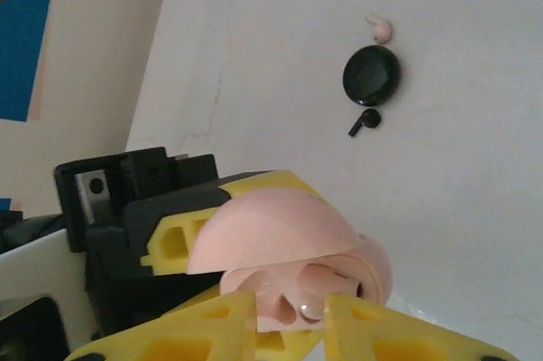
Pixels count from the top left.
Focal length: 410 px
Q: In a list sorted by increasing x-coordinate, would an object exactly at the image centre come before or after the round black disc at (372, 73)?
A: before
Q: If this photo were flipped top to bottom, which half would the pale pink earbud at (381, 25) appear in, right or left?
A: right
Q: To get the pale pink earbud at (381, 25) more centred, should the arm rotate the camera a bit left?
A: no
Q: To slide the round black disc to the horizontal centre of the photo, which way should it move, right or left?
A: left
